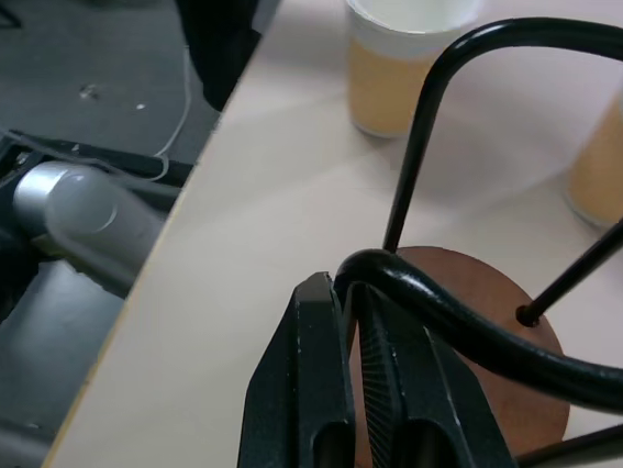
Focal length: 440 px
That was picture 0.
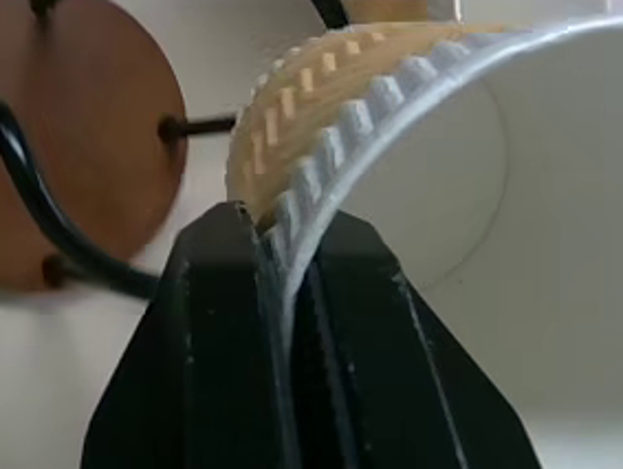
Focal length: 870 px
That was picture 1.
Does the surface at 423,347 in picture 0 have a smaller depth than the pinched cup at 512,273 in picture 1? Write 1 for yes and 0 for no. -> 1
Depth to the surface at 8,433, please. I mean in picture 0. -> 33.6 centimetres
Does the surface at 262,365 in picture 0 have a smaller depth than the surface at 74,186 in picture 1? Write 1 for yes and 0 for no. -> 1
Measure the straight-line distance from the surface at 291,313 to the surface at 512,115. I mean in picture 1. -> 8.0 centimetres
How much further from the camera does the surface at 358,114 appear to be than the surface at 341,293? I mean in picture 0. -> 19.6 centimetres
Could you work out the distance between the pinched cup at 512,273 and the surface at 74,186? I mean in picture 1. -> 17.8 centimetres
